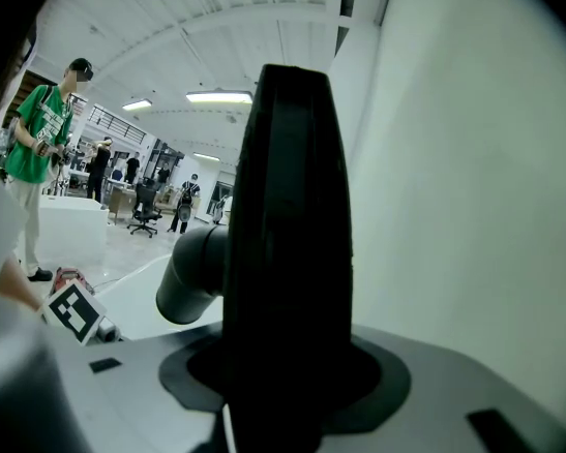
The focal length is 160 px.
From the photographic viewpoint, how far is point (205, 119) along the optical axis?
10.574 ft

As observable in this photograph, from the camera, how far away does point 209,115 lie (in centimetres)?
301.0

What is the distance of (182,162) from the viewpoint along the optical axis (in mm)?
5708

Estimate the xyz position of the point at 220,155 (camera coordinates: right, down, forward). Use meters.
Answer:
(-2.239, -2.597, 5.258)

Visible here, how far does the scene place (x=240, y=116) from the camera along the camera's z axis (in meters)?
2.829

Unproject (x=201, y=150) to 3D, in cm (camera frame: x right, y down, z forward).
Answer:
(-301.0, -286.0, 517.7)

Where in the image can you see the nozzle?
(290,265)

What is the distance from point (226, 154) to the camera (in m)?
5.209

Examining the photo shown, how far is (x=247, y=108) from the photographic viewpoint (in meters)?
2.526

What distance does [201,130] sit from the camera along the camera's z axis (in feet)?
12.888

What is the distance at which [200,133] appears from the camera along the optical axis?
4.154 meters
